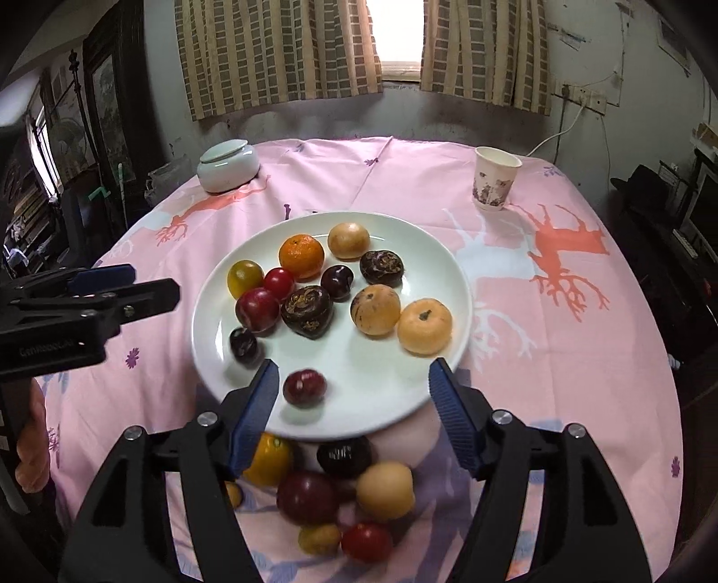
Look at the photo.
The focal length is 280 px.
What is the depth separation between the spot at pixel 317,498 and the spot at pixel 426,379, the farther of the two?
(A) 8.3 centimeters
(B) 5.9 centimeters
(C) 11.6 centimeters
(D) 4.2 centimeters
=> (B)
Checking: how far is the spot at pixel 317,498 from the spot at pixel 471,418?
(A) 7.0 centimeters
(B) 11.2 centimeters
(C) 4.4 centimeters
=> (B)
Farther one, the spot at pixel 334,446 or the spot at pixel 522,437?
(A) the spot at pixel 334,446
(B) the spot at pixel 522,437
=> (A)
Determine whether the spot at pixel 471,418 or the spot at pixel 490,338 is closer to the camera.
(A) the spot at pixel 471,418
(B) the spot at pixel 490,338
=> (A)
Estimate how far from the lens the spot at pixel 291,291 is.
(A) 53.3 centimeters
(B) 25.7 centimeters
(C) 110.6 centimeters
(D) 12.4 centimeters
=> (B)
